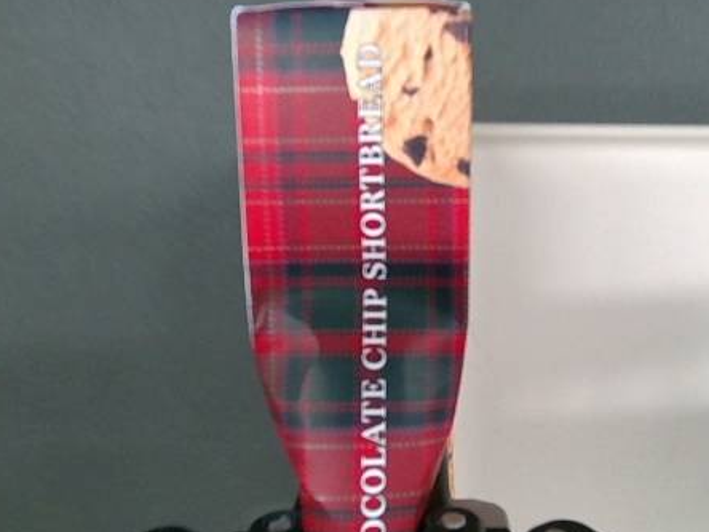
Input: At which pixel can you see the red cookie box, and how far away, in meters?
Output: (361, 321), 0.109 metres
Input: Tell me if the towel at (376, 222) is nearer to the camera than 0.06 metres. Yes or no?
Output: not in frame
Input: Can you tell how far the surface at (208, 305) is from the camera (meters)?
Output: 0.272 metres
